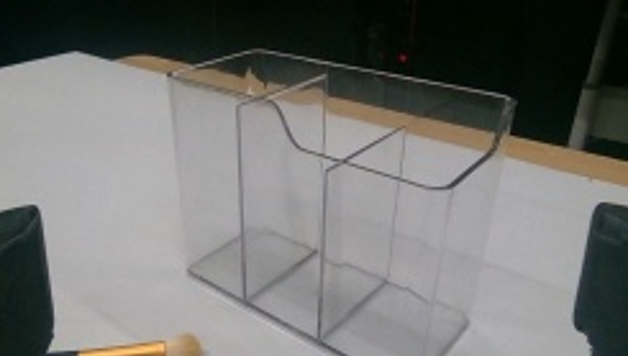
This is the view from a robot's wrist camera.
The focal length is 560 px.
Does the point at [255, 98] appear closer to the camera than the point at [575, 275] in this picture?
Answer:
yes
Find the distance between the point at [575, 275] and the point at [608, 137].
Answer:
approximately 5 feet
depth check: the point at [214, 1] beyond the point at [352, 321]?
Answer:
yes
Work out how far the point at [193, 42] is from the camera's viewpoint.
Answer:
approximately 5 feet
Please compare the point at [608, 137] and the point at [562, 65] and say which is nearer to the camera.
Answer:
the point at [608, 137]
